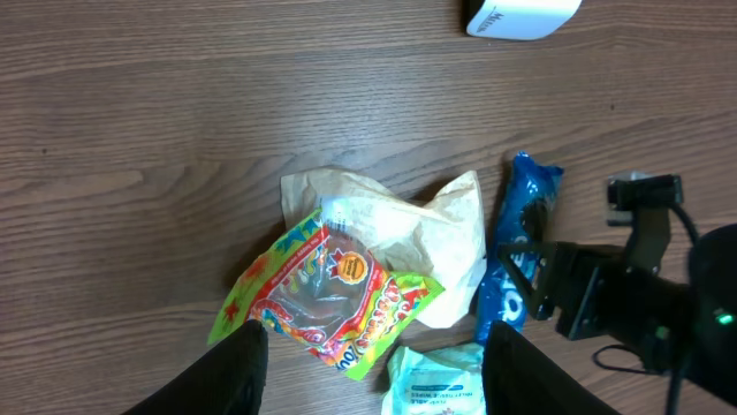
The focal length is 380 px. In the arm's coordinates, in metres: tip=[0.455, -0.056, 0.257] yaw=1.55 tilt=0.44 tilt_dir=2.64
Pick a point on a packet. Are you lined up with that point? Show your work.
Packet: at (316, 288)
Spot straight below the gripper: (315, 235)
Error right in the image ~ 0.001 m
Error up in the image ~ -0.042 m
Image right, in the arm's axes = (cos(yaw), sin(yaw)) = (cos(1.55), sin(1.55)) = (0.021, 1.000)
Image up, in the arm's axes = (-sin(yaw), cos(yaw)) = (-1.000, 0.021)
Move = error right * image right + error up * image up = 0.001 * (0.021, 1.000) + (-0.042) * (-1.000, 0.021) = (0.042, 0.000) m
New position = tip + move = (0.455, -0.056) + (0.042, 0.000) = (0.497, -0.056) m
Distance to move = sqrt(0.042**2 + 0.000**2) = 0.042 m
Lined up (within 0.02 m)? 0.042 >= 0.02, so no
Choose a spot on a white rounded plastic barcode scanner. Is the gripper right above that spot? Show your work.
White rounded plastic barcode scanner: at (508, 19)
Spot straight below the gripper: (315, 235)
Error right in the image ~ 0.172 m
Error up in the image ~ 0.187 m
Image right, in the arm's axes = (cos(yaw), sin(yaw)) = (cos(1.55), sin(1.55)) = (0.021, 1.000)
Image up, in the arm's axes = (-sin(yaw), cos(yaw)) = (-1.000, 0.021)
Move = error right * image right + error up * image up = 0.172 * (0.021, 1.000) + 0.187 * (-1.000, 0.021) = (-0.183, 0.176) m
New position = tip + move = (0.455, -0.056) + (-0.183, 0.176) = (0.272, 0.120) m
Distance to move = sqrt((-0.183)**2 + 0.176**2) = 0.254 m
Lined up (within 0.02 m)? 0.254 >= 0.02, so no
